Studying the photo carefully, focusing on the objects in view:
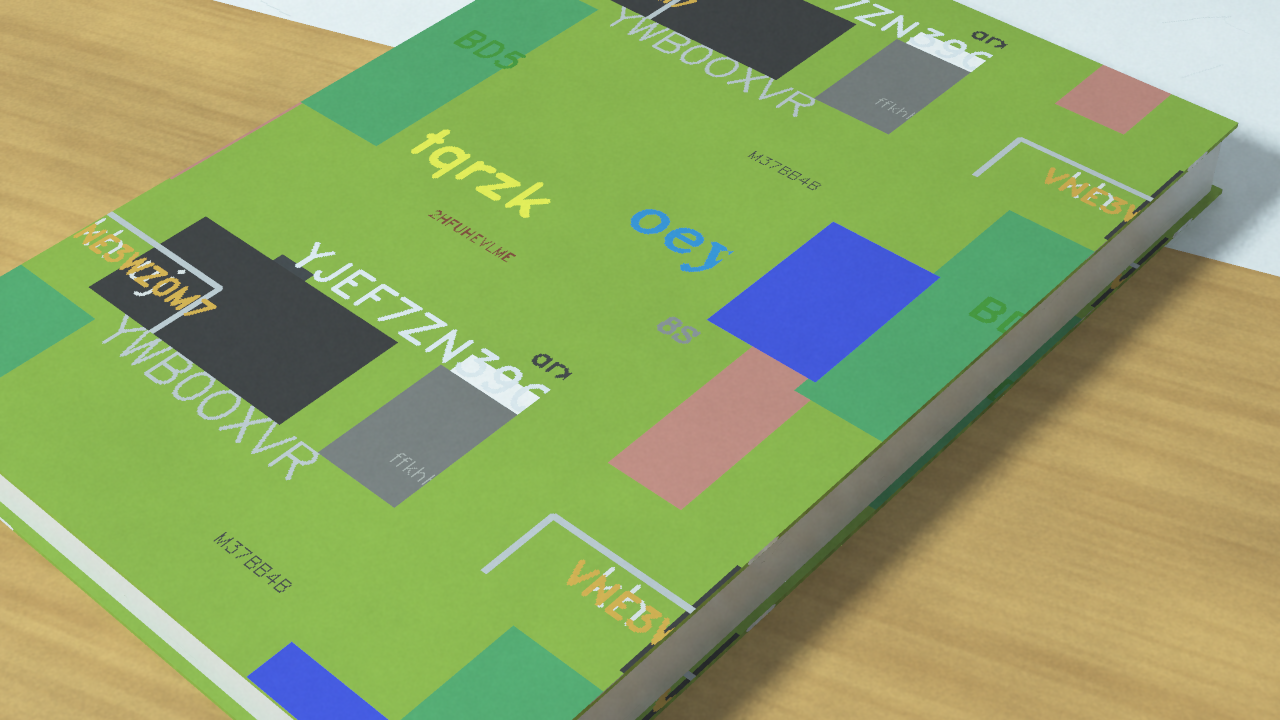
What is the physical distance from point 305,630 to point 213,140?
14.6 centimetres

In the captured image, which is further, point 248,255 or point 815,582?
point 248,255

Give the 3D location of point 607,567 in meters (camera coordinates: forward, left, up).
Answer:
(0.276, 0.005, -0.030)

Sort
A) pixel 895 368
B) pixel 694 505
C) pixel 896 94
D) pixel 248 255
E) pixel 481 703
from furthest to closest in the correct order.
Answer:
pixel 896 94 > pixel 248 255 > pixel 895 368 > pixel 694 505 > pixel 481 703

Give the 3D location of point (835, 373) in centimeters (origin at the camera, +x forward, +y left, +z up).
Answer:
(30.5, -3.1, -0.2)

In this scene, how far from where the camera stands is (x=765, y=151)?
1.143ft

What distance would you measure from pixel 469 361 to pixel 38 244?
10.3cm

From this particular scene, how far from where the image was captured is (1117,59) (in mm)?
397

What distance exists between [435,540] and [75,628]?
0.195ft

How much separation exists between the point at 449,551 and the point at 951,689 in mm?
77

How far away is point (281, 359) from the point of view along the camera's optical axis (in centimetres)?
31.0

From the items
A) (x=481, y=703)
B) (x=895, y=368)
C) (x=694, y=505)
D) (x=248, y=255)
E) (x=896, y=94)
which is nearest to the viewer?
(x=481, y=703)

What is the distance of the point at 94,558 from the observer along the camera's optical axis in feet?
0.953

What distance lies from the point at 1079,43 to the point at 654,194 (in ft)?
0.381

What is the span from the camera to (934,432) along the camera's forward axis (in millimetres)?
312

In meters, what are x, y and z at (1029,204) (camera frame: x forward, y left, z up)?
(0.336, -0.069, 0.028)

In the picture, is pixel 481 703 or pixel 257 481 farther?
pixel 257 481

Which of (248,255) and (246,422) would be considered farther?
(248,255)

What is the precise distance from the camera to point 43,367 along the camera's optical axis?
31.0cm

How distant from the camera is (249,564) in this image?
0.913 ft

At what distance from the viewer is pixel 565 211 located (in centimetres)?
33.7

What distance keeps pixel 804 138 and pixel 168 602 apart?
0.147 metres

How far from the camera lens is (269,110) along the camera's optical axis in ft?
1.279
